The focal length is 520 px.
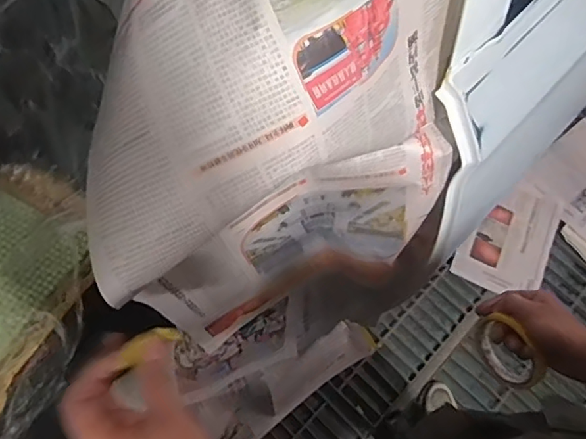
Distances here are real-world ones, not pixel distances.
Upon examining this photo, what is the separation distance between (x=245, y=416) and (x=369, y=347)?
1.064 ft

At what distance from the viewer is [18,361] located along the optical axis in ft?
2.63

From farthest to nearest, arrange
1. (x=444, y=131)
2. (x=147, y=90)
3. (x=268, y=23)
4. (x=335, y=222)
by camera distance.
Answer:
(x=335, y=222) → (x=444, y=131) → (x=147, y=90) → (x=268, y=23)

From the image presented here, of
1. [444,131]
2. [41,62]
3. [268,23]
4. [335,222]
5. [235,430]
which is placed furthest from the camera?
[235,430]

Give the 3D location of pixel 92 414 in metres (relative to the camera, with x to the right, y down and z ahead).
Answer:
(-0.129, 0.125, 0.337)

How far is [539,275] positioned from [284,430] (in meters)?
0.89

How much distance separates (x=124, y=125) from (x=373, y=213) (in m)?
0.28

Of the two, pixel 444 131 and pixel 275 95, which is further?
pixel 444 131

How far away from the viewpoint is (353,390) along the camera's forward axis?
1.45 metres

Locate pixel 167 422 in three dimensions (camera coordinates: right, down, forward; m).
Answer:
(-0.083, 0.135, 0.349)

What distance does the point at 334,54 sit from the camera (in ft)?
1.12

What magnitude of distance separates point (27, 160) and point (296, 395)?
2.463 feet

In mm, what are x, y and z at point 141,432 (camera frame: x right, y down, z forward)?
(-99, 139, 342)

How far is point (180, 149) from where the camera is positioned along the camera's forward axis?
35.6 centimetres

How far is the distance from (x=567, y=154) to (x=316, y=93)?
5.185 feet

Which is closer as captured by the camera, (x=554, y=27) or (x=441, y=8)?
(x=441, y=8)

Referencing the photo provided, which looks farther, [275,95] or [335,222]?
[335,222]

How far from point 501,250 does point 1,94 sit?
1373mm

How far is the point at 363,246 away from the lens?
601 mm

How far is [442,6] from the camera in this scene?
0.41 meters

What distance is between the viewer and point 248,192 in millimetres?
379

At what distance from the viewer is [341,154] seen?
411 mm

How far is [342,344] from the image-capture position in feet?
3.93
